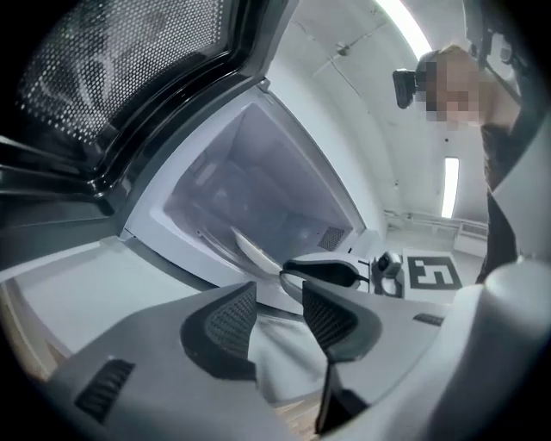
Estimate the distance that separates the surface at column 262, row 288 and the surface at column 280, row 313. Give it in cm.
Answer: 9.0 cm
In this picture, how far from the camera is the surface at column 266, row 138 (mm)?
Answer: 181 mm
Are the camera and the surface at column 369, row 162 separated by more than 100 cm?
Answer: Yes
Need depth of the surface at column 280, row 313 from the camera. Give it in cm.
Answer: 21.5 cm
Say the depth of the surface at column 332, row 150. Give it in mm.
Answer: 1646 mm
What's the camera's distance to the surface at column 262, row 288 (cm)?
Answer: 17.6 cm
